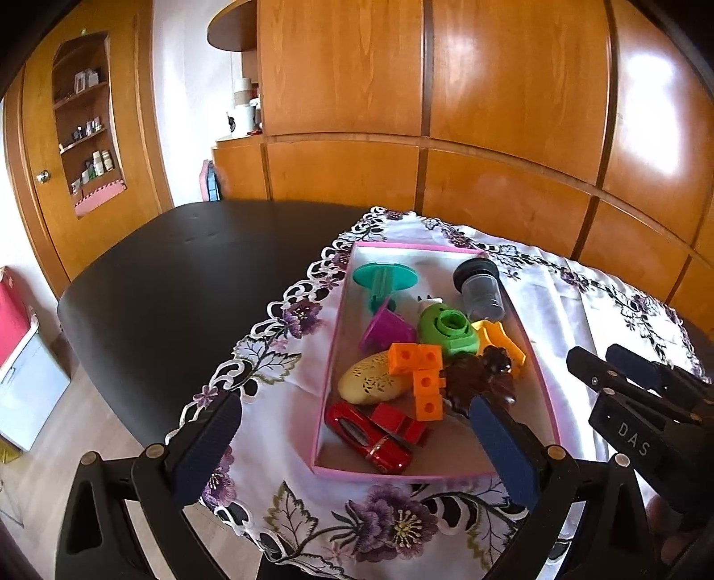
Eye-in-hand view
<question>I'd like the distance from the camera to the surface at (338, 215). Measure in cm.</question>
<answer>The z-distance from the camera to the surface at (338, 215) is 52.7 cm.</answer>
<question>For the surface at (205, 444) and the surface at (380, 205), which is farther from the camera?</question>
<answer>Of the surface at (205, 444) and the surface at (380, 205), the one sitting further away is the surface at (380, 205).</answer>
<question>I'm trying to figure out if the surface at (199, 171) or the surface at (487, 111) is closer to the camera. Which?</question>
<answer>From the camera's viewpoint, the closer of the surface at (199, 171) and the surface at (487, 111) is the surface at (487, 111).</answer>
<question>How long would a straight line from the surface at (199, 171) to the surface at (569, 180) be (cm)?</question>
<answer>The Euclidean distance from the surface at (199, 171) to the surface at (569, 180) measures 169.8 cm.</answer>
<question>I want to know how far the surface at (315, 413) is from the surface at (487, 111). Measure in cm.</question>
<answer>The surface at (487, 111) lies at a distance from the surface at (315, 413) of about 54.8 cm.</answer>
